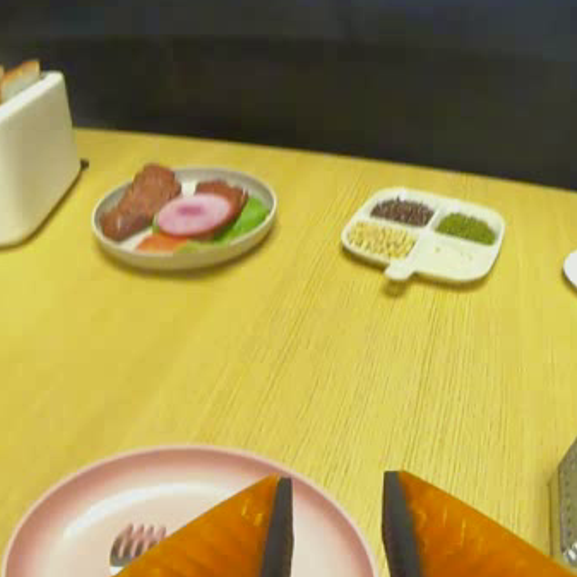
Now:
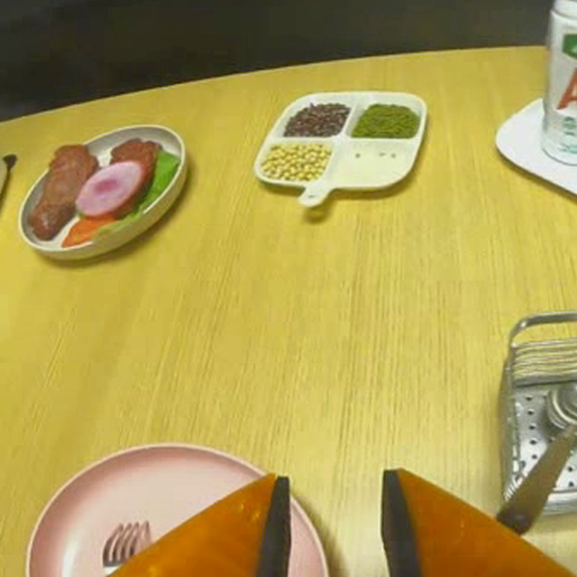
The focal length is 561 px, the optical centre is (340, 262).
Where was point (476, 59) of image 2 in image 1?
[548, 196]
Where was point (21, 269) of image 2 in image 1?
[75, 261]
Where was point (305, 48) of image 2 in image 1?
[398, 148]
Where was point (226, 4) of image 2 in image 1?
[341, 85]
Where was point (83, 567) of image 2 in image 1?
[82, 561]
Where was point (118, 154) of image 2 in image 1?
[204, 188]
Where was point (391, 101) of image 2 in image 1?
[472, 213]
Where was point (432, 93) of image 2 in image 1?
[509, 215]
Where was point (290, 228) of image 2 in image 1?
[366, 295]
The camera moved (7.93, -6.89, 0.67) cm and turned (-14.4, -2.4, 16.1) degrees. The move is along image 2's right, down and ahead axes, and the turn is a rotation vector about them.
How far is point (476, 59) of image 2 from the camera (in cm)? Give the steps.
Match in image 1: (548, 196)
Lens distortion: too large to triangulate
Depth ≈ 69.4 cm
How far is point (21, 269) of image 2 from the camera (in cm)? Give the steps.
Match in image 1: (75, 261)
Lens distortion: too large to triangulate
Depth ≈ 51.4 cm
